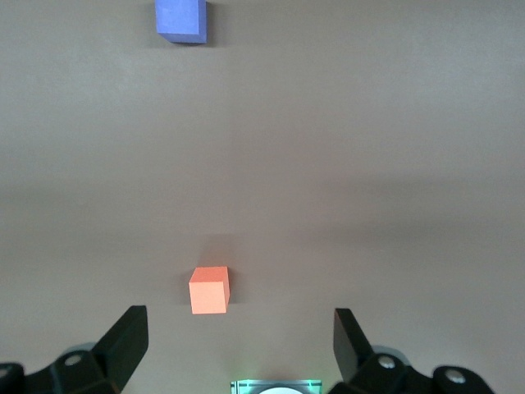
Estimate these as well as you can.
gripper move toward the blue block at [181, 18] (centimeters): 10.2 left / 27.7 up / 31.2 forward
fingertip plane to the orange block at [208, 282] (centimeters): 37.7
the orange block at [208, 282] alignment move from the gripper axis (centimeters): 8.3 left / 13.2 down
